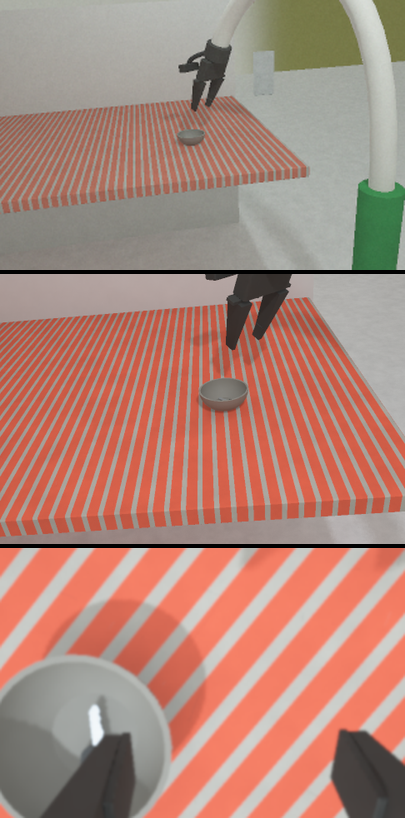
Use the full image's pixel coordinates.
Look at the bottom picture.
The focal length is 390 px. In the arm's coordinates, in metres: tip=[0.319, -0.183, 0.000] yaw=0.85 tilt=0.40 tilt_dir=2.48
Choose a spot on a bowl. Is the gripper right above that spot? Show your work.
Bowl: pixel (58, 731)
Spot straight below the gripper: (221, 705)
Gap right in the image: about -0.084 m
Gap up in the image: about -0.012 m
Image right, in the arm's axes = (cos(yaw), sin(yaw)) = (cos(0.85), sin(0.85)) = (0.660, 0.751)
Image up, in the arm's axes = (-sin(yaw), cos(yaw)) = (-0.751, 0.660)
Move = gap right * image right + gap up * image up = -0.084 * (0.660, 0.751) + (-0.012) * (-0.751, 0.660) = (-0.046, -0.071) m
Target = tip + move = (0.319, -0.183) + (-0.046, -0.071) = (0.273, -0.254) m
Distance to move = sqrt((-0.046)^2 + (-0.071)^2) = 0.085 m
Lined up (within 0.02 m)? 0.085 >= 0.02, so no
